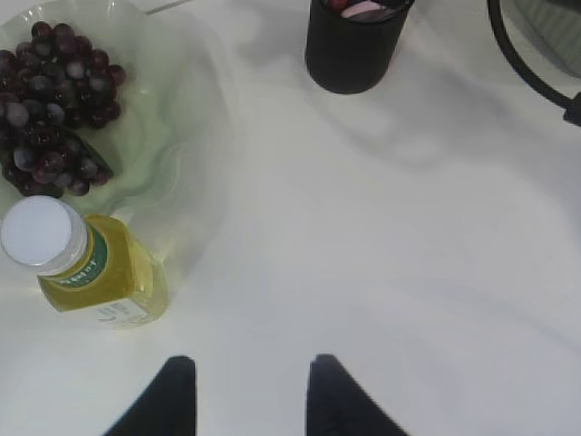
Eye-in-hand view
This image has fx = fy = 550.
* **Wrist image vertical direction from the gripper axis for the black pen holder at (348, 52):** Up.
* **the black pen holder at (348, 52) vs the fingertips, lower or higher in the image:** Higher.
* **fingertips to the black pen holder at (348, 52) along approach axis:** 37.8 centimetres.
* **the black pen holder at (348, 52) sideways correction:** 8.3 centimetres to the right.
